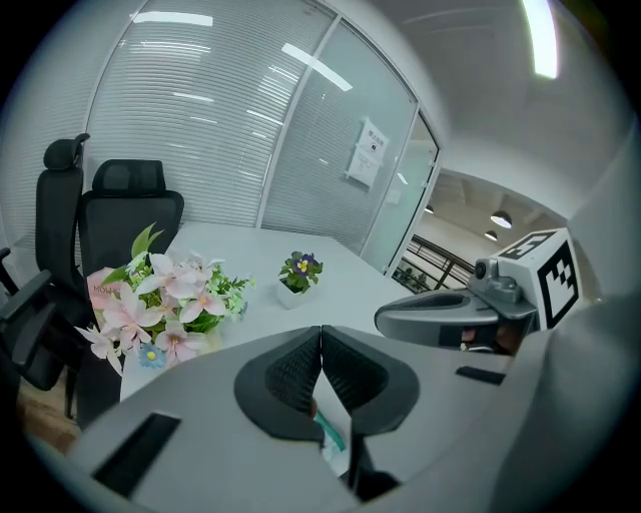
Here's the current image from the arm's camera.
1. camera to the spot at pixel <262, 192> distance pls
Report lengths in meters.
0.802 m from the camera.
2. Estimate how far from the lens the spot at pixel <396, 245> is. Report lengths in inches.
Close to 81.6 in.
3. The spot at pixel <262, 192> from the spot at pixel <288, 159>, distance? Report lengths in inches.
They're about 9.9 in apart.
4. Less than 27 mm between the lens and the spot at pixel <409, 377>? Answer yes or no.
no
